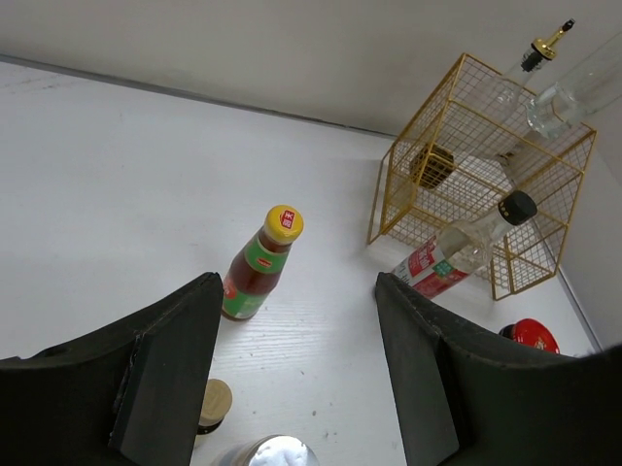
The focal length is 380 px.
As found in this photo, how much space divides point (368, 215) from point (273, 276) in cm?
30.8

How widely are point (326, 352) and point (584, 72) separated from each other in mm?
491

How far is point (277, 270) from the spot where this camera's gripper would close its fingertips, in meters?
0.218

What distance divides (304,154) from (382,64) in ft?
0.691

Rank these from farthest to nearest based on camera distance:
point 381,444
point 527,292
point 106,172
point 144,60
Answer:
point 527,292
point 144,60
point 106,172
point 381,444

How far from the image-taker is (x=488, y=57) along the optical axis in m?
0.690

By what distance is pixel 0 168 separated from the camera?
1.447 ft

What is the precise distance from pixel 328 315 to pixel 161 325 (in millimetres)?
429

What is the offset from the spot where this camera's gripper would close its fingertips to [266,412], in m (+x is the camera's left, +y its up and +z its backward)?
(0.046, -0.175, -0.266)

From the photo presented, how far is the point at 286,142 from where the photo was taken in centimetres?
65.4

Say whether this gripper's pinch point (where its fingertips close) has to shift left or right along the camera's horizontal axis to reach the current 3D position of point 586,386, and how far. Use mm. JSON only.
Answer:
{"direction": "right", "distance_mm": 35}

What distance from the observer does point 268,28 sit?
0.569 metres

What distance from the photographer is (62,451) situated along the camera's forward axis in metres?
0.060

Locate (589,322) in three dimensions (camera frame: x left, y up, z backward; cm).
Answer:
(-53.0, -16.2, -72.3)

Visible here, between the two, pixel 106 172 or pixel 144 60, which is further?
pixel 144 60

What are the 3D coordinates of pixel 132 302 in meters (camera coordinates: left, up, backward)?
(0.201, -0.071, -0.420)

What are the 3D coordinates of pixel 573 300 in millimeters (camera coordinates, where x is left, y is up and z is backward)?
(-510, -122, -738)

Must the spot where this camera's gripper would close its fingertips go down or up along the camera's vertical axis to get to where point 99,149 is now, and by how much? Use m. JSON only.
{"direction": "up", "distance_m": 0.136}

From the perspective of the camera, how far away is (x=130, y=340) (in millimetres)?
80

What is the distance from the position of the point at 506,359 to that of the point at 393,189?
0.604m

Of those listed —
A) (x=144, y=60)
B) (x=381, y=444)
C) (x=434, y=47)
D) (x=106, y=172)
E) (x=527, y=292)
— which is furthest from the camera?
(x=527, y=292)

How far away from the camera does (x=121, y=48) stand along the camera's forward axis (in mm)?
553

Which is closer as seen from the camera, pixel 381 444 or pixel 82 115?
pixel 381 444

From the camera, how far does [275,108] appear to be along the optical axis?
69.7 cm

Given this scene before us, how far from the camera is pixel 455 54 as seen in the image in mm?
673

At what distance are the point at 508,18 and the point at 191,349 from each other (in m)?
0.748

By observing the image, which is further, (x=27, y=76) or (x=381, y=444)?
(x=27, y=76)
